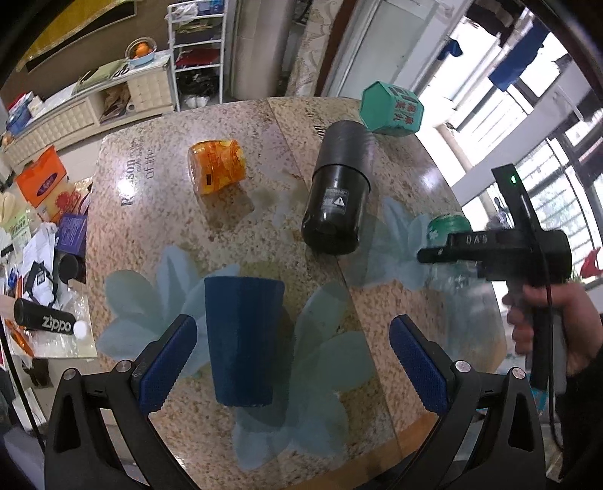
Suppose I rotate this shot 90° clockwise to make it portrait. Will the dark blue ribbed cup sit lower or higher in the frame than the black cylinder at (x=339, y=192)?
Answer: higher
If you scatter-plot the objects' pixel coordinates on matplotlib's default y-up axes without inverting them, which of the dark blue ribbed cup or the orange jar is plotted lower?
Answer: the orange jar
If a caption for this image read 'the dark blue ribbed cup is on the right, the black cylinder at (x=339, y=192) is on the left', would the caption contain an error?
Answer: yes
